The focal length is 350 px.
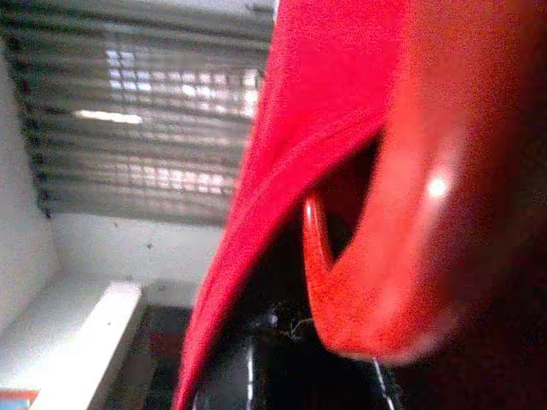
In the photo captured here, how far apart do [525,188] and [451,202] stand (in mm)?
22

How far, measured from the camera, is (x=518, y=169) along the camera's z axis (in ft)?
0.323

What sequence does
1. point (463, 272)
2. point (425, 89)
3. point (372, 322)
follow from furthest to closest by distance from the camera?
point (425, 89) → point (463, 272) → point (372, 322)

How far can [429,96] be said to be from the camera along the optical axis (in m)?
0.112

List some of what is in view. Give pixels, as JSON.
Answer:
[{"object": "glossy red hanger", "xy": [402, 213]}]

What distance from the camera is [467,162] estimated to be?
0.328 ft

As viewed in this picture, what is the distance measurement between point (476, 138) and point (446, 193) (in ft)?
0.108

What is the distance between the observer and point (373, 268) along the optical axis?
0.063 m

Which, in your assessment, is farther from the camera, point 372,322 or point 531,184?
point 531,184

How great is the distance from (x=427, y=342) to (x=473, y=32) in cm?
9.4

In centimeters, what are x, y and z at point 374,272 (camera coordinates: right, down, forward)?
(1.8, 1.3, 6.2)

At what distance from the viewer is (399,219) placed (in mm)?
61

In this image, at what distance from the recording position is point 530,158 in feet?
0.325

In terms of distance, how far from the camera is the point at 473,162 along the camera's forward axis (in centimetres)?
10.0

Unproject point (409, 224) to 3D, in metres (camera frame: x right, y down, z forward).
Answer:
(0.024, 0.004, 0.060)

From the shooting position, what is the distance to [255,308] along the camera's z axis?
6.5 centimetres

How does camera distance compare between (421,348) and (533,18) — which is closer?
(421,348)
